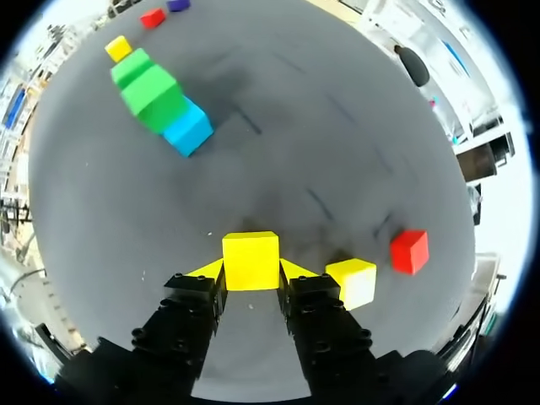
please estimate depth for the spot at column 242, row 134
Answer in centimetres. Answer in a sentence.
The estimated depth of the spot at column 242, row 134 from the camera is 13.6 cm.
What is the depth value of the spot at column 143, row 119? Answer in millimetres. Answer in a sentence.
In camera coordinates, the spot at column 143, row 119 has a depth of 81 mm.
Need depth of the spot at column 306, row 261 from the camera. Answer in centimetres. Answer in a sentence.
The spot at column 306, row 261 is at a depth of 12.8 cm.
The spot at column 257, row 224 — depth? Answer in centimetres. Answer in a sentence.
The camera sees the spot at column 257, row 224 at a depth of 12.9 cm.
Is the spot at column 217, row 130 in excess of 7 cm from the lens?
Yes.
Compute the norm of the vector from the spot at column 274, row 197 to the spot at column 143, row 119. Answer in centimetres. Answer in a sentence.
The 3D distance between the spot at column 274, row 197 and the spot at column 143, row 119 comes to 10.4 cm.
